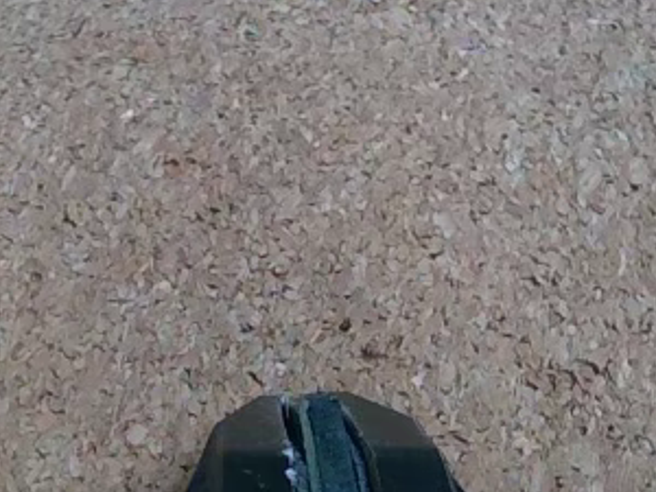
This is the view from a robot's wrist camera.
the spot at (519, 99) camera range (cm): 13.2
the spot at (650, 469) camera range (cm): 10.2
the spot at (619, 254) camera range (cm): 11.8
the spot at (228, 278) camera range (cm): 11.4
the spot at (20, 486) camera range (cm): 9.8
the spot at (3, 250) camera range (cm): 11.5
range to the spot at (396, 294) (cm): 11.4
